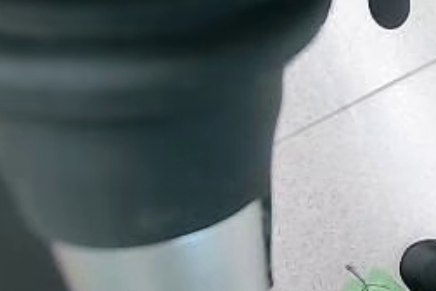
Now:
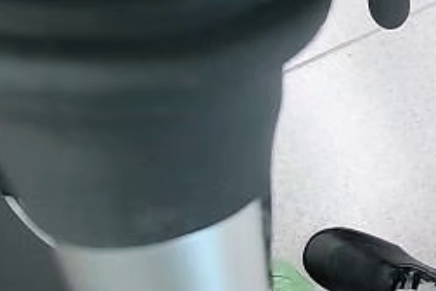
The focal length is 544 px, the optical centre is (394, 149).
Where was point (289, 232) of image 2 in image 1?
[386, 244]
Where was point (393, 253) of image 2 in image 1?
out of view
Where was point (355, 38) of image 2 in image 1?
out of view
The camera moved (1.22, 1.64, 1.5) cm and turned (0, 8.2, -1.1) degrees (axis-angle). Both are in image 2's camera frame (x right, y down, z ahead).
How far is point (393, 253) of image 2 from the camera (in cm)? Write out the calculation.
Match in image 1: out of view, so can't triangulate
Depth ~ 55.7 cm
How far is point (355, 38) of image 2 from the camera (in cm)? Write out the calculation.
Match in image 1: out of view, so can't triangulate
Depth ~ 63.5 cm
